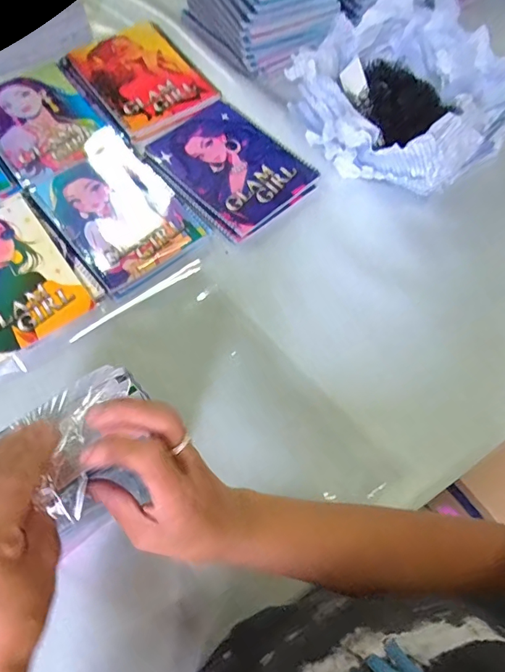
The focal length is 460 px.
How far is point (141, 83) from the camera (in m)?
0.679
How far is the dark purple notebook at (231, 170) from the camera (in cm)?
62.5
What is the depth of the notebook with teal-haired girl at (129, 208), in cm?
59.5
